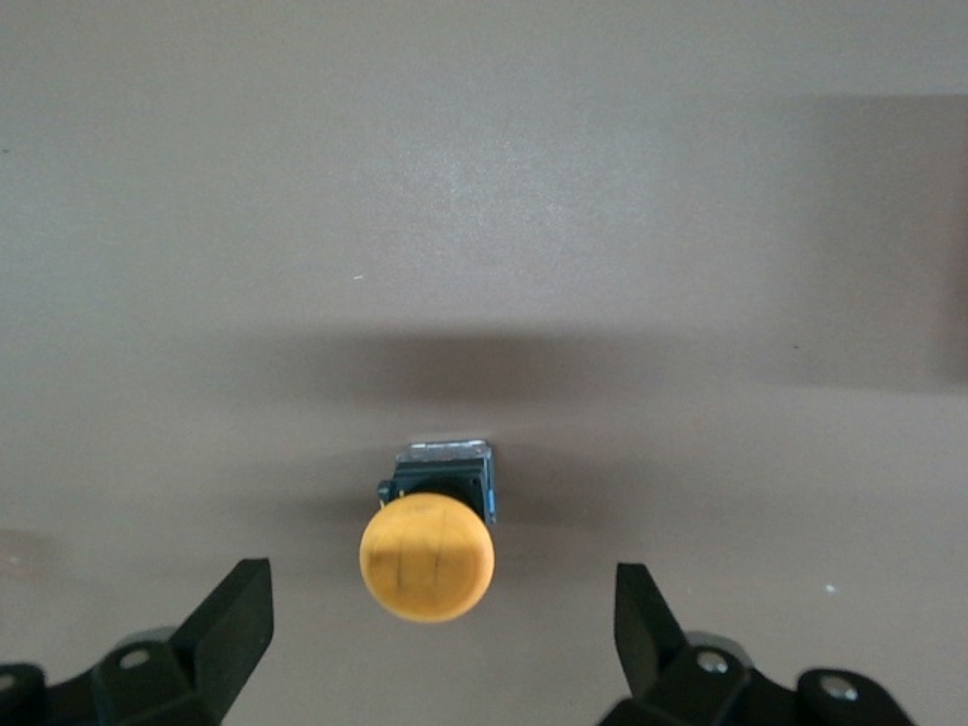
Query: The yellow button, left or right of the fingertips, and how much (cm)?
Result: Left 0.6 centimeters
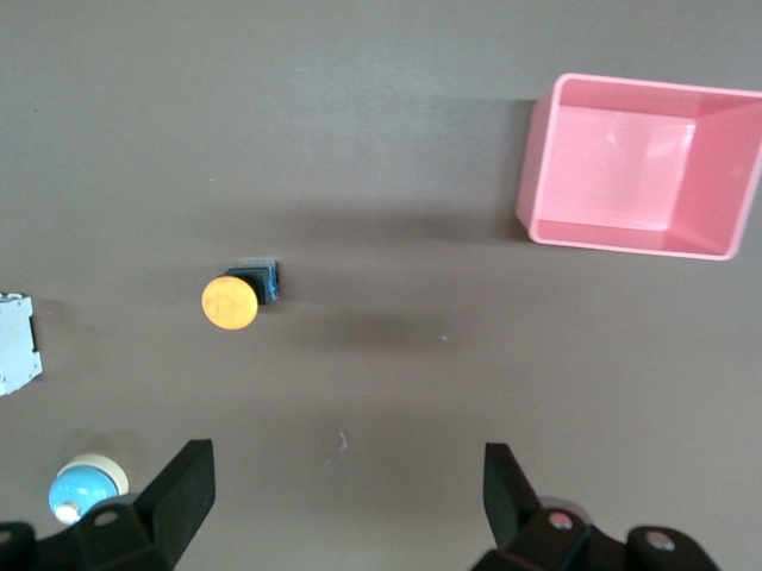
Query: The pink box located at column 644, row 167, left or right of the fingertips, and how much?
a) right 22.3 centimeters
b) left 22.3 centimeters
Result: a) right 22.3 centimeters
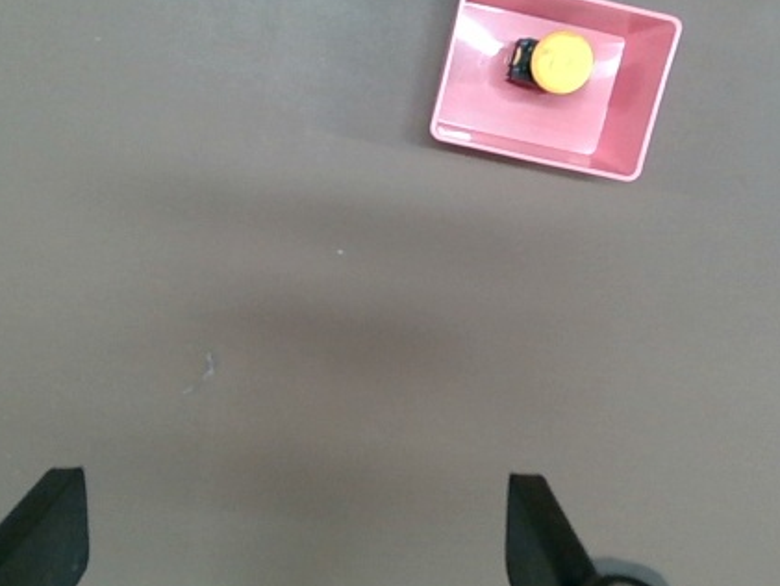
Query: The yellow button, left or right of the fingertips, and how much?
a) right 14.5 centimeters
b) left 14.5 centimeters
Result: a) right 14.5 centimeters
